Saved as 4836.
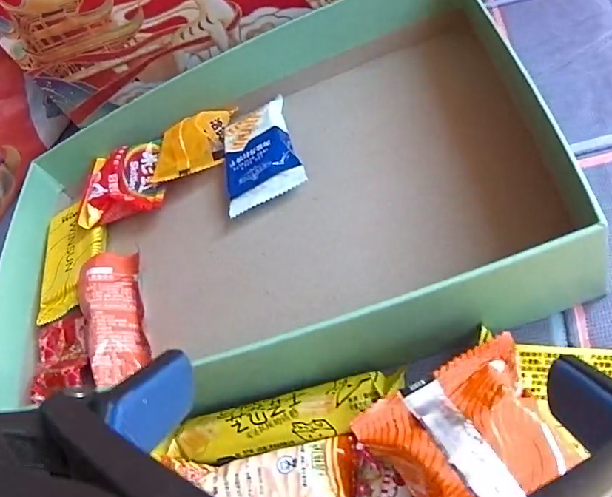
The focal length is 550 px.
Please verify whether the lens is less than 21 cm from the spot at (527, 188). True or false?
false

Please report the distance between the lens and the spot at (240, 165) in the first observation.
36.3 cm

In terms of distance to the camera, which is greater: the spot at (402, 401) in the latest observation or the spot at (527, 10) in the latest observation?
the spot at (527, 10) in the latest observation

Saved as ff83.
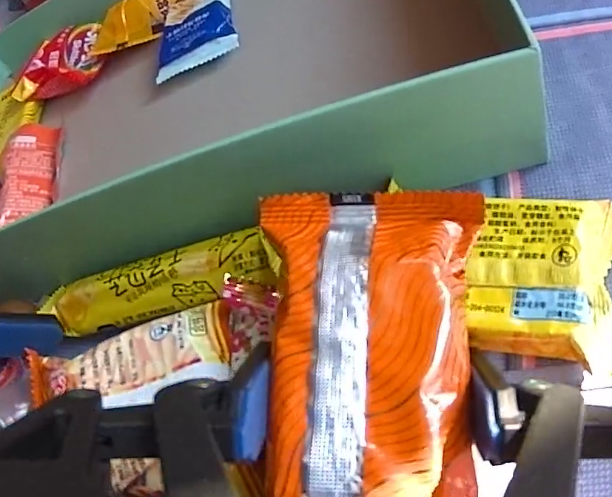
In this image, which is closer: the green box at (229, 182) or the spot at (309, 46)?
the green box at (229, 182)

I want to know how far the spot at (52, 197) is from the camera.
30.6 cm

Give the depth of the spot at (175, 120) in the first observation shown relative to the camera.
42.0 cm

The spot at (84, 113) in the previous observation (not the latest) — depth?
48.3 cm

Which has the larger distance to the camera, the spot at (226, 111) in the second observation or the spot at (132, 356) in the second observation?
the spot at (226, 111) in the second observation

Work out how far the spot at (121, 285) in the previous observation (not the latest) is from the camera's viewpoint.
35.8 cm

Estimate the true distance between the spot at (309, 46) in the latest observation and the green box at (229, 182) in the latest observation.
12.6 cm

